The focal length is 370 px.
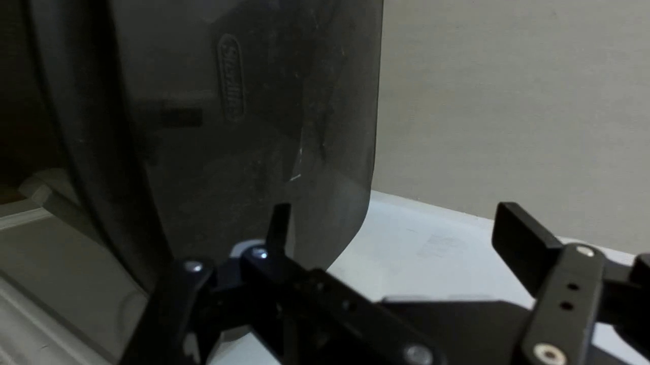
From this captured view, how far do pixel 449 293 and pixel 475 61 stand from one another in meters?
0.38

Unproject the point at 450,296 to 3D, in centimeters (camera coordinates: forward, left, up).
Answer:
(47.0, -15.7, -14.3)

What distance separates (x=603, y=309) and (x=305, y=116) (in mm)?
183

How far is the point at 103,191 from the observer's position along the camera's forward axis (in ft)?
0.46

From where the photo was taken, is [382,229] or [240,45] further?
[382,229]

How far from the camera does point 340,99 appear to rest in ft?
0.89

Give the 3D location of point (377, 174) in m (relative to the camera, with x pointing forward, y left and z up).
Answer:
(0.760, -0.103, 0.018)

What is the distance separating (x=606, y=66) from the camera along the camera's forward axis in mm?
537

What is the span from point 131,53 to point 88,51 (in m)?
0.01

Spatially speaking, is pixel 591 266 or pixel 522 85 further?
pixel 522 85

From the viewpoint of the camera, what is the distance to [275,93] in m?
0.20

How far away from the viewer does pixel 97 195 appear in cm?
14.0

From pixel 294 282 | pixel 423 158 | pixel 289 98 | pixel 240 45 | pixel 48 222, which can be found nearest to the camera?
pixel 294 282

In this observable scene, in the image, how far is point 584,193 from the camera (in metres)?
0.61

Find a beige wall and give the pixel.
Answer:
[508, 111]

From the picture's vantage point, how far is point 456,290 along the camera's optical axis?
0.48 meters

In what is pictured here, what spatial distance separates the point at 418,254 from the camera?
1.829 ft

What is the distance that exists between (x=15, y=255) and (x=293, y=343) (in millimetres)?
513
